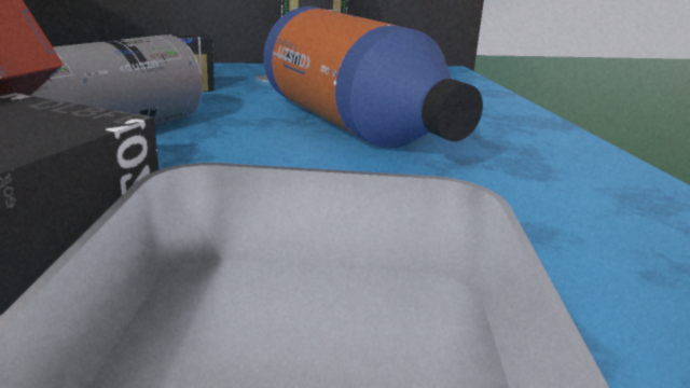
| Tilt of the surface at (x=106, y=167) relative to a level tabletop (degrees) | 90° |
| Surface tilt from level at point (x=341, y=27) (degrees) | 28° |
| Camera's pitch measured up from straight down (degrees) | 66° |
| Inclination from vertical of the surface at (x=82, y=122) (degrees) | 90° |
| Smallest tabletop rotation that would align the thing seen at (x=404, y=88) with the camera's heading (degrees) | 33° |
